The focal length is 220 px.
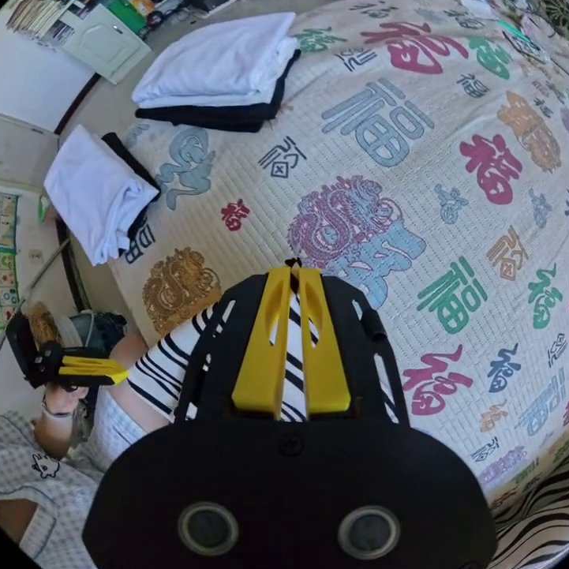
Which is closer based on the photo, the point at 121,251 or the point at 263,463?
the point at 263,463

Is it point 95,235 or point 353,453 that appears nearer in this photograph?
point 353,453

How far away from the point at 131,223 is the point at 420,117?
0.546 m

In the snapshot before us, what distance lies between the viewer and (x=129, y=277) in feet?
1.307

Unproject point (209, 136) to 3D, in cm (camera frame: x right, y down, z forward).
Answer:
(-14.6, -28.0, 35.1)

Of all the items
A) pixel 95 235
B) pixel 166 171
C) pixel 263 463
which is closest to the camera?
pixel 263 463

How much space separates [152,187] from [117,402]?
42.7 centimetres

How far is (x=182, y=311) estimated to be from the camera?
38.4cm

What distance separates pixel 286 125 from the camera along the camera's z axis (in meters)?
0.310

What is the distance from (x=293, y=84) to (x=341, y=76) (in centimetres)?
8.8

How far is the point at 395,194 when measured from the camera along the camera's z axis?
284mm

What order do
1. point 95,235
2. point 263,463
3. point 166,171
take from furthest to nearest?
point 166,171 > point 95,235 > point 263,463

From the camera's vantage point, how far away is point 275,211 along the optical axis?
12.94 inches

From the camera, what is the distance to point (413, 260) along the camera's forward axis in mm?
287

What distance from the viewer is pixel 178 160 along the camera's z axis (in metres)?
0.369

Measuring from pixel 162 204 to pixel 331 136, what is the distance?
0.335 metres

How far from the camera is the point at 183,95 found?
0.930 ft

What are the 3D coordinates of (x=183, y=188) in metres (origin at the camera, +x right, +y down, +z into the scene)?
(-0.193, -0.179, 0.370)

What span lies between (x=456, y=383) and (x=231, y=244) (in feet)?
1.452

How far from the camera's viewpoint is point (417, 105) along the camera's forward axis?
258 millimetres

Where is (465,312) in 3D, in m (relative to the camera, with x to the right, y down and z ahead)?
(0.278, 0.047, 0.271)

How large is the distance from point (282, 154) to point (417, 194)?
221 mm

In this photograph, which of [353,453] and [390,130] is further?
[390,130]
